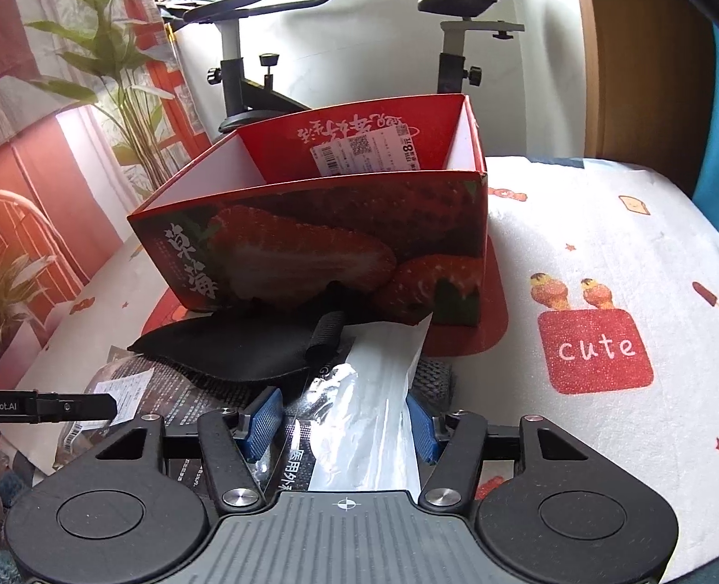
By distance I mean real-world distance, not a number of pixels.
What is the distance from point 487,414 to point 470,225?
0.121 m

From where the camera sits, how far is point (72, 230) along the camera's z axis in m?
0.447

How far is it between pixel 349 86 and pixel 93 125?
820mm

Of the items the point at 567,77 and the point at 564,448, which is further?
the point at 567,77

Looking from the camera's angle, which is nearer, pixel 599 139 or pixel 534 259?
pixel 534 259

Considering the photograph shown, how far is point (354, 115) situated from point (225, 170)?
175 millimetres

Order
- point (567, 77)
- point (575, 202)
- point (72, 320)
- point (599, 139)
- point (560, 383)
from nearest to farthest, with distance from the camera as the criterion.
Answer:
point (560, 383) < point (575, 202) < point (72, 320) < point (599, 139) < point (567, 77)

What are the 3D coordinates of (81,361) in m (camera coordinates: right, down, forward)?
(-0.356, 0.083, 0.328)

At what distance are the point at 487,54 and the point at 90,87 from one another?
3.548ft

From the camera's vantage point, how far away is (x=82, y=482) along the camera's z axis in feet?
0.145

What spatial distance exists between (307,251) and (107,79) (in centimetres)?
66.6

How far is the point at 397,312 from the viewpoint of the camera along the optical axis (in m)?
0.268

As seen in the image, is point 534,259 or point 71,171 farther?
point 71,171

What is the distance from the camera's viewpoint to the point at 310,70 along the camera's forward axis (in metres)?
0.994

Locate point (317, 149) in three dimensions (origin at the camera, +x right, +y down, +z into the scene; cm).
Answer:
(-5.2, -18.5, 41.6)

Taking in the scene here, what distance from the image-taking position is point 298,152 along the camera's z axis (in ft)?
1.394

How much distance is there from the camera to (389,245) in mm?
224

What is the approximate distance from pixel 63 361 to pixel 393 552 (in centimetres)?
50.7

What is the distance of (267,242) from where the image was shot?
248 millimetres

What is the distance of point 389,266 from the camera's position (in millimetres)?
236

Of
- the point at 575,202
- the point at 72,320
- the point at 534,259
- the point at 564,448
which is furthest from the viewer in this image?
the point at 72,320

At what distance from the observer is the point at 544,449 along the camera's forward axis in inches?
2.95

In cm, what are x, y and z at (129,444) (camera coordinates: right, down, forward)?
(-6.1, 3.9, 6.9)
